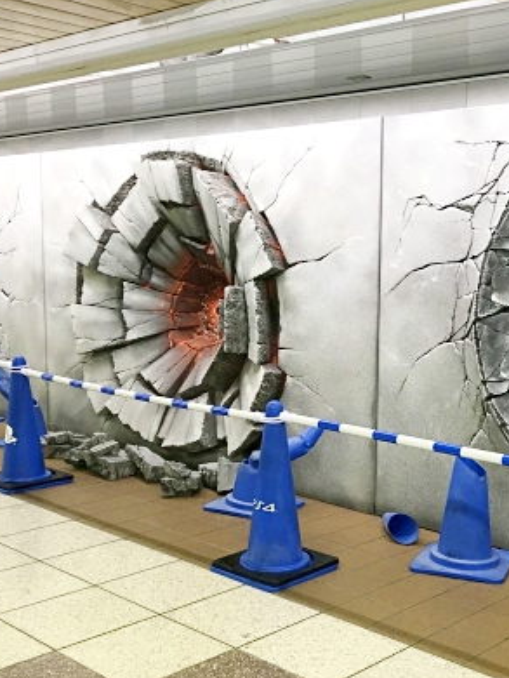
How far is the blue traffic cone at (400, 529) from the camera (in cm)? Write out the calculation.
Edges: (383, 526), (419, 526)
Actual size ≈ 20.7 cm
Size in the image = 419 - 383 = 36 px
Focal length ≈ 860 px
Depth = focal length × actual size / size in the image = 860 × 20.7 / 36 = 494.5 cm
